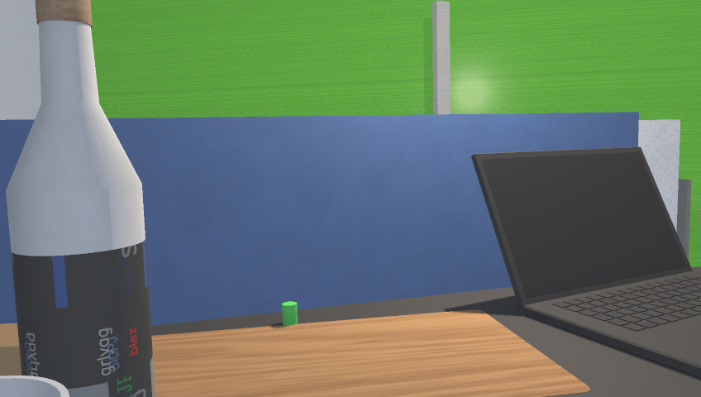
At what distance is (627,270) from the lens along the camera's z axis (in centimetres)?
75.9

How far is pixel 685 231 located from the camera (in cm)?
200.8

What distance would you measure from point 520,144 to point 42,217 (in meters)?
0.996

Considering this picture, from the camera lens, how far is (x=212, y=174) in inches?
39.02

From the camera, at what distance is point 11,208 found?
32.5cm

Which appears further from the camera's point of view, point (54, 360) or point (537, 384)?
point (537, 384)

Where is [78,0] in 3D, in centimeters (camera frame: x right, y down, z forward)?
(-16.0, -11.7, 33.3)

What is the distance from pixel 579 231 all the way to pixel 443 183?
0.392 metres

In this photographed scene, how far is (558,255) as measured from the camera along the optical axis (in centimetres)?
71.9

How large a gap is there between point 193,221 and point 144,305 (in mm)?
649

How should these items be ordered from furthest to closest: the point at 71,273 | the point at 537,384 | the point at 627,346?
the point at 627,346
the point at 537,384
the point at 71,273

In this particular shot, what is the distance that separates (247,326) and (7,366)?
10.46 inches

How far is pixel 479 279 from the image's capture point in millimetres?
1159

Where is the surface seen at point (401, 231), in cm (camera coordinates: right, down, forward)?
(9.9, 6.5, 110.1)

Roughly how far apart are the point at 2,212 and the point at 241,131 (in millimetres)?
404

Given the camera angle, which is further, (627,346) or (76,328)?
(627,346)

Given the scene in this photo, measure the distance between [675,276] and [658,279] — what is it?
0.036m

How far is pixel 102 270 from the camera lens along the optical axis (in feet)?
1.078

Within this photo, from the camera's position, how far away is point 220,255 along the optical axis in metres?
1.008

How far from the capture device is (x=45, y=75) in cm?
33.2

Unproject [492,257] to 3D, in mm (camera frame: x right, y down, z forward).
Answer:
(292, 122, 1163)

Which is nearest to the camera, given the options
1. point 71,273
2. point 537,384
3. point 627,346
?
point 71,273
